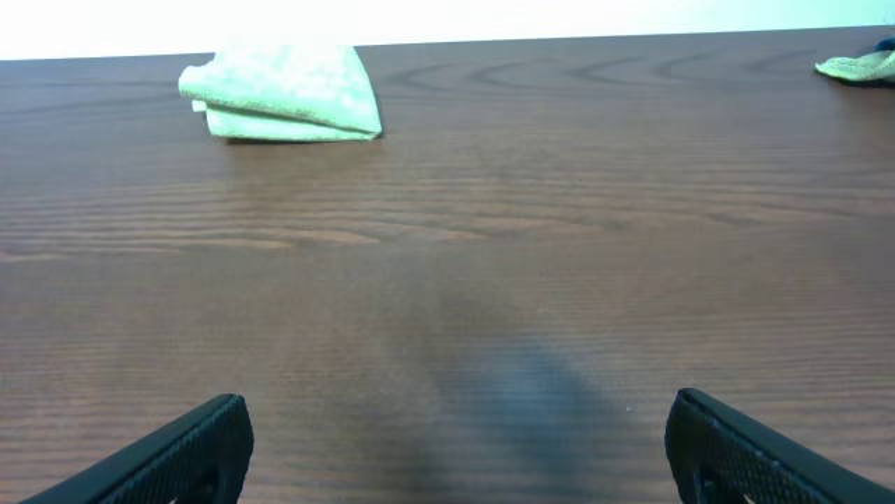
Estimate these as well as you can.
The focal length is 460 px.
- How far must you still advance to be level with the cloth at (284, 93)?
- 32.2cm
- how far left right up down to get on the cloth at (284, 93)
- left 13.7cm, then up 2.6cm
